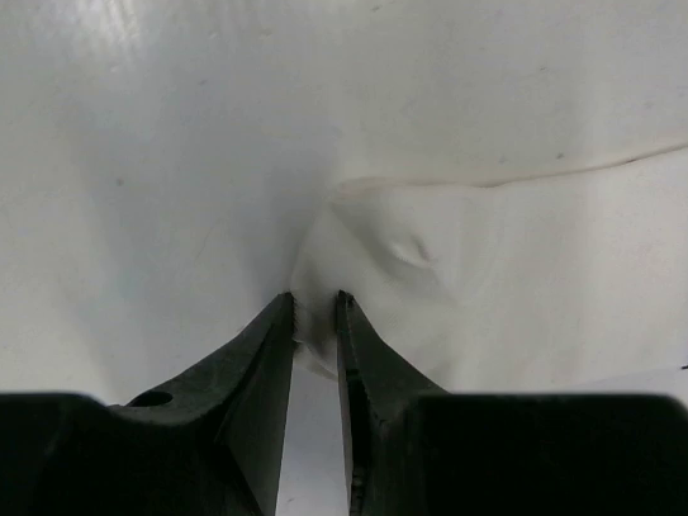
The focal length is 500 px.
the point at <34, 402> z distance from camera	1.3 inches.
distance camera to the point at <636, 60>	5.3 inches.
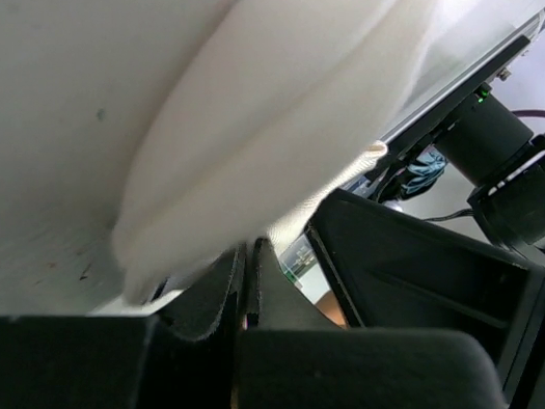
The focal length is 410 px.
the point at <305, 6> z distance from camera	3.3 inches.
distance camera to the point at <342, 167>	5.7 inches.
